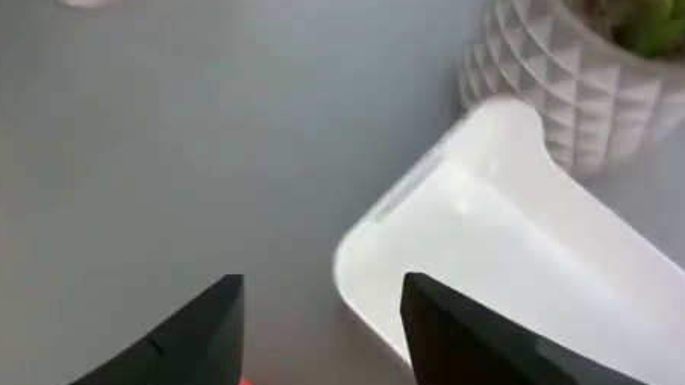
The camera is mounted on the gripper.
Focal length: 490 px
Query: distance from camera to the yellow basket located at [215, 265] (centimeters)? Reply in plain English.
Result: This photo doesn't show any yellow basket.
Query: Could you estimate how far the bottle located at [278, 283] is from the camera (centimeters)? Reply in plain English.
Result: I can't see the bottle here.
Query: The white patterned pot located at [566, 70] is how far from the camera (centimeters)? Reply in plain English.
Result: The depth is 26 cm.
